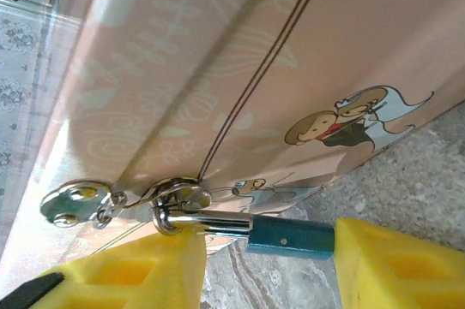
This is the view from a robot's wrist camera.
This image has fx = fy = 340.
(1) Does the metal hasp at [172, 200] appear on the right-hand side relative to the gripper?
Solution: Nope
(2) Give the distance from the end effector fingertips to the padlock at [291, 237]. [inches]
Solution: 0.3 inches
